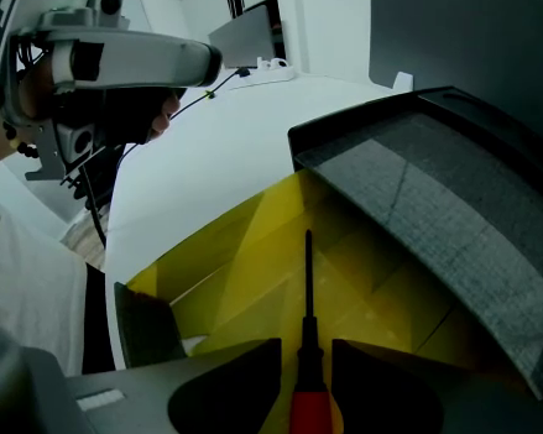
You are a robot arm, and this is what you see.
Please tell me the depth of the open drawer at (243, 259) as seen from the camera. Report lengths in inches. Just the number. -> 6.1
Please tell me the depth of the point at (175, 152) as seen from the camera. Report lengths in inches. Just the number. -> 13.6
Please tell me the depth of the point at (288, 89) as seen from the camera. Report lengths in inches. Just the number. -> 17.3
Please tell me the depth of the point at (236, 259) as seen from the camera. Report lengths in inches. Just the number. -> 6.1
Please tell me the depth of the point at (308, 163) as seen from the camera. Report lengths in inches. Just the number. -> 4.8
